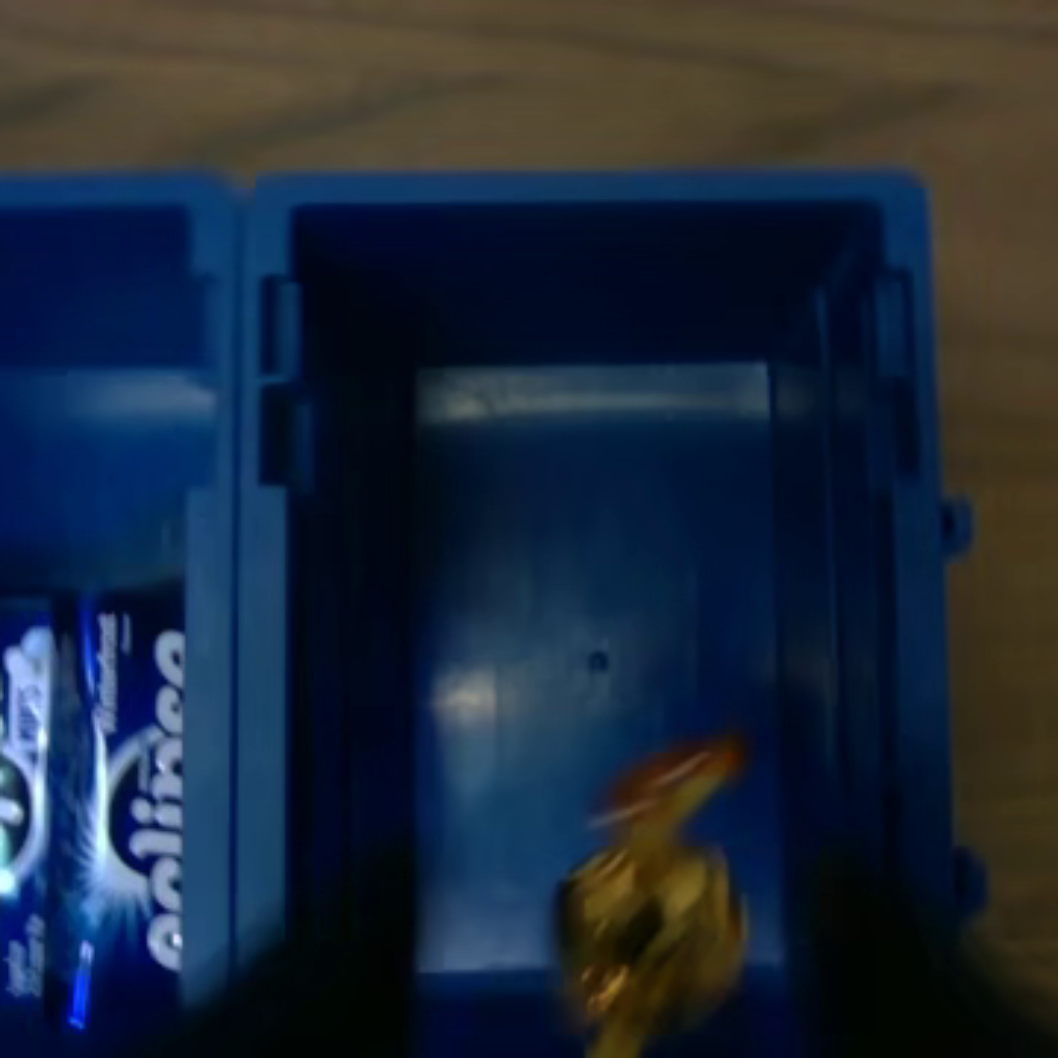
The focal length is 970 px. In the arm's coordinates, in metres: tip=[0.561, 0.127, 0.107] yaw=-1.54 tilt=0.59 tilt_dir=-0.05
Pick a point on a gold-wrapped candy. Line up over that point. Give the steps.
Gold-wrapped candy: pixel (650, 897)
Where the gripper would land: (605, 724)
Error right in the image ≈ 0.007 m
Error up in the image ≈ -0.026 m
Image right, in the arm's axes = (cos(yaw), sin(yaw)) = (cos(-1.54), sin(-1.54)) = (0.031, -1.000)
Image up, in the arm's axes = (-sin(yaw), cos(yaw)) = (1.000, 0.031)
Move = error right × image right + error up × image up = 0.007 × (0.031, -1.000) + (-0.026) × (1.000, 0.031) = (-0.026, -0.008) m
New position = tip + move = (0.561, 0.127) + (-0.026, -0.008) = (0.535, 0.119) m
Distance to move = √((-0.026)² + (-0.008)²) = 0.027 m
Lined up before moving (within 0.02 m)? 0.027 ≥ 0.02, so no
